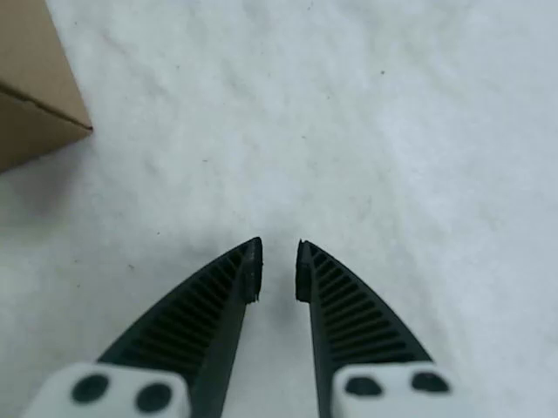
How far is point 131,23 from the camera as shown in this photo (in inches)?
6.41

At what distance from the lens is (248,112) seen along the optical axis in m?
0.157

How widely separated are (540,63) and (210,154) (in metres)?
0.133

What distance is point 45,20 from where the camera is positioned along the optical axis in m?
0.154

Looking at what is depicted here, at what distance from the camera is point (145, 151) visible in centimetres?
15.8

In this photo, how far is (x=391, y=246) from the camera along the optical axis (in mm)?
149

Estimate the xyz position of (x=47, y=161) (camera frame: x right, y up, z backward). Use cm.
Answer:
(-9.7, 2.0, -16.1)

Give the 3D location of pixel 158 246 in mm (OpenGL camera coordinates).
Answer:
(-50, -14, -155)

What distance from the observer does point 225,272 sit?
0.119 metres

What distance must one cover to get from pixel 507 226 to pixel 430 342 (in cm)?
5.2

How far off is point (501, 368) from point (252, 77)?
145 mm

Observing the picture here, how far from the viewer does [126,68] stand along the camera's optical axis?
0.529ft

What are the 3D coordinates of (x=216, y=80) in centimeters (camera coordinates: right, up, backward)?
(-2.8, 5.2, -15.8)

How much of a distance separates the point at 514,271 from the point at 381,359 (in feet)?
0.296

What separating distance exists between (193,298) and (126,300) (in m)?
0.062

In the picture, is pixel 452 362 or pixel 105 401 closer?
pixel 105 401

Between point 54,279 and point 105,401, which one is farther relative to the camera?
point 54,279

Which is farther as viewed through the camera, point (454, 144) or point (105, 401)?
point (454, 144)

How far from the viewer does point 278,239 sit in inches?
5.97

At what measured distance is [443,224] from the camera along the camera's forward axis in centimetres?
14.9

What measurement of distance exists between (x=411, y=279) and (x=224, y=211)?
76 millimetres
